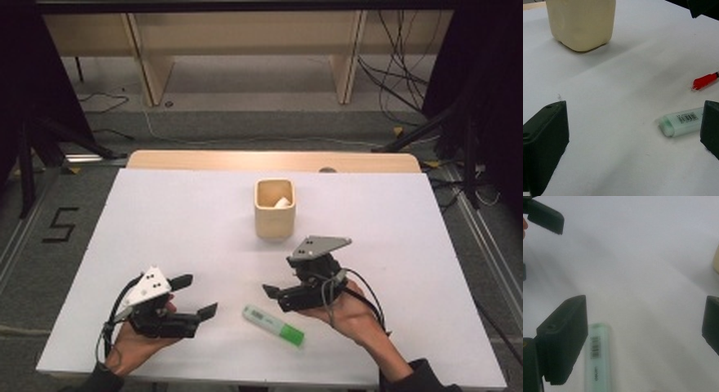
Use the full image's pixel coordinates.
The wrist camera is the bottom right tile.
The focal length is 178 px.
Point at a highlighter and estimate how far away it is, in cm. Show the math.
Pixel: (596, 358)
Opposite edges: (586, 357), (609, 357)
Apparent span = 609 - 586 = 23 px
Real span: about 2.3 cm
Depth = focal length * real span / apparent span = 178 * 2.3 / 23 = 17.8 cm
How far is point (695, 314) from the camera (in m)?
0.208
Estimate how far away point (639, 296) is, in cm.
22.8
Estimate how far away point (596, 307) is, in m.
0.224
